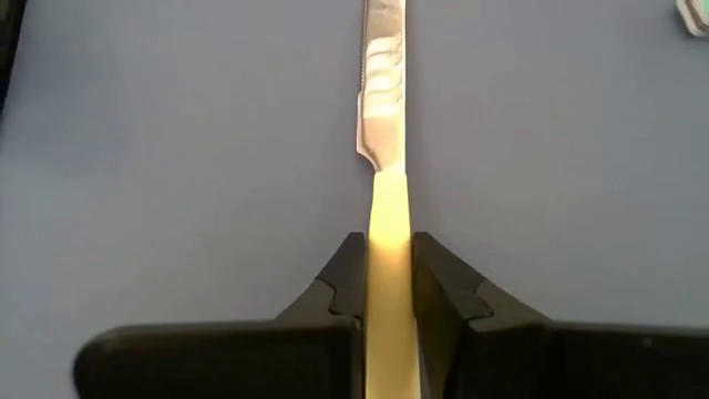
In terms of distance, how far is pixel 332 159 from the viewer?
0.13 meters

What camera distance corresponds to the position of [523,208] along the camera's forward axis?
0.374ft

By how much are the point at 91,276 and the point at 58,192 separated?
37 mm

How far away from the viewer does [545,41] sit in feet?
0.42

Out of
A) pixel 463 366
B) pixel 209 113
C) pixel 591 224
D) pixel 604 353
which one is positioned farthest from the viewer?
pixel 209 113

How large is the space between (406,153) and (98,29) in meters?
0.14

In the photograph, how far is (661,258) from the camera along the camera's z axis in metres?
0.11

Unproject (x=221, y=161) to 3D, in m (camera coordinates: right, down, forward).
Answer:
(-0.048, -0.013, 0.131)

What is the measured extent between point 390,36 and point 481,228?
0.241ft

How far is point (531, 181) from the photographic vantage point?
0.12 m

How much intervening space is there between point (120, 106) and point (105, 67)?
2.1cm

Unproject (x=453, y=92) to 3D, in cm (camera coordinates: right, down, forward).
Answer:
(3.6, -3.7, 12.6)

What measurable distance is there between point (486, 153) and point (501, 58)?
0.120 feet

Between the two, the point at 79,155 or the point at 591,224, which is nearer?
the point at 591,224

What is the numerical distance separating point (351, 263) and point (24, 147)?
0.480 ft

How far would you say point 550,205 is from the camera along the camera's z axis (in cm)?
11.3

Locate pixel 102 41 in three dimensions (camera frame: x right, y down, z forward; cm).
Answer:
(-10.5, -6.6, 15.1)

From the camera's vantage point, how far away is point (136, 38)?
0.488 feet

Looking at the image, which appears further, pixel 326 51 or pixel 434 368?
pixel 326 51

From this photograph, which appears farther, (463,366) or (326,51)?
(326,51)

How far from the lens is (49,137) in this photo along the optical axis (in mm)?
142

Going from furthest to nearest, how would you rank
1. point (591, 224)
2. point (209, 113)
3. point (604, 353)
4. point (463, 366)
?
point (209, 113)
point (591, 224)
point (463, 366)
point (604, 353)

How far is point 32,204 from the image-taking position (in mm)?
136
